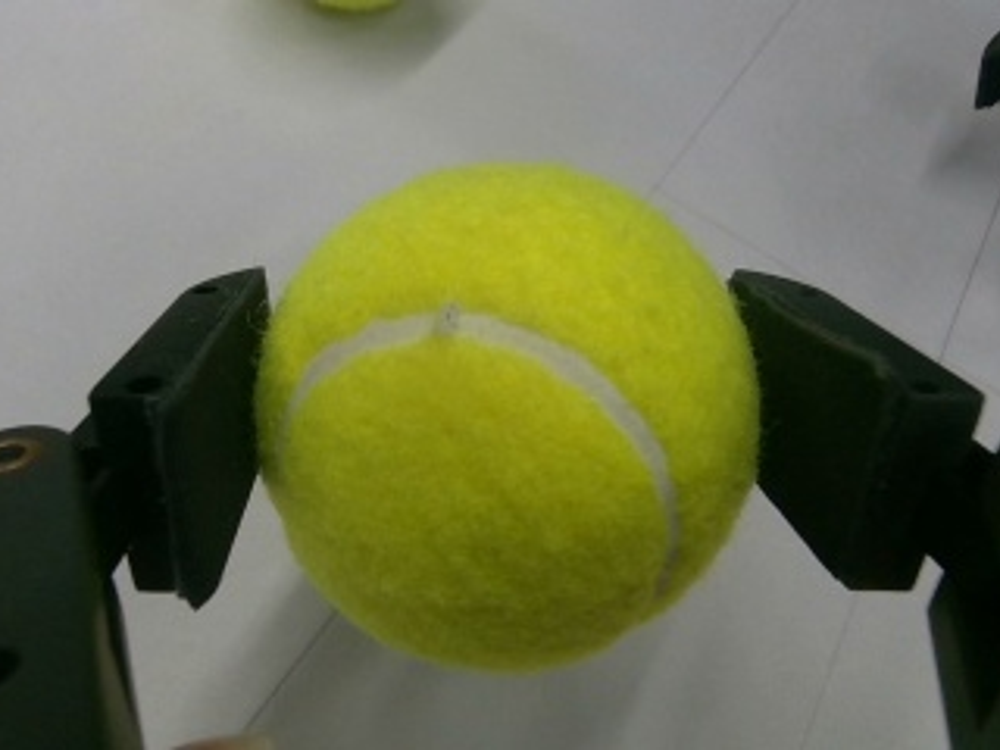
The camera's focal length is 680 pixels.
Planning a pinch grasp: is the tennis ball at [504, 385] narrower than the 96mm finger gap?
yes
